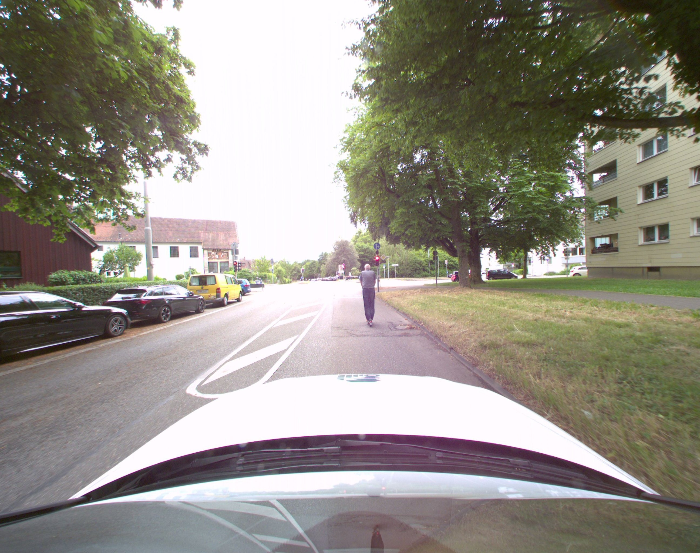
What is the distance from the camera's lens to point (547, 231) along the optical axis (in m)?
17.9

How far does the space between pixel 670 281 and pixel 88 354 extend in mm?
23073

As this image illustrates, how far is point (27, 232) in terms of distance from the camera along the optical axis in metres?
13.7

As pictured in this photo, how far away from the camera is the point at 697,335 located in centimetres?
417

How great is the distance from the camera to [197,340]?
22.2ft

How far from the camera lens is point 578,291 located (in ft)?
38.5

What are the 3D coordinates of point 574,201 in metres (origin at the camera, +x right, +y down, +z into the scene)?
(13.25, -4.40, 15.79)

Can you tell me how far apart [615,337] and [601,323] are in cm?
132

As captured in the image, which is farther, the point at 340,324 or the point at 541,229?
the point at 541,229

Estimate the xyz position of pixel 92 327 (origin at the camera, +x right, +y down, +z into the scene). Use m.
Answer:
(-6.84, 1.36, 6.83)

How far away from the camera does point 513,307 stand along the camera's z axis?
797cm

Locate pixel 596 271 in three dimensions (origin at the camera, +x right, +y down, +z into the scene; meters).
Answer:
(19.41, -0.30, 21.02)

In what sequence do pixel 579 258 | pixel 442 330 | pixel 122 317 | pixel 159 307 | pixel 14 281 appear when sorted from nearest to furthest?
1. pixel 442 330
2. pixel 122 317
3. pixel 159 307
4. pixel 14 281
5. pixel 579 258

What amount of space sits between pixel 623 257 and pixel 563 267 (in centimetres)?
3054

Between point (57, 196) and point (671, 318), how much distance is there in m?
14.4

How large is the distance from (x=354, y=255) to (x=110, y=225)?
177 ft

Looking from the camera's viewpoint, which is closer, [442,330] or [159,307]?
[442,330]

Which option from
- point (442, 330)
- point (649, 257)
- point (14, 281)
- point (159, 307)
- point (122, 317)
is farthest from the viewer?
point (649, 257)

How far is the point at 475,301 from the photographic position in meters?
10.1

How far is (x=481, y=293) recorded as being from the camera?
12.2m

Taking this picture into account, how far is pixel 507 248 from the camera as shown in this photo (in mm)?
23994

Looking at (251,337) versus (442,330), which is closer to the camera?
(442,330)

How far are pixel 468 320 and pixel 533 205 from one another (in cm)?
1173
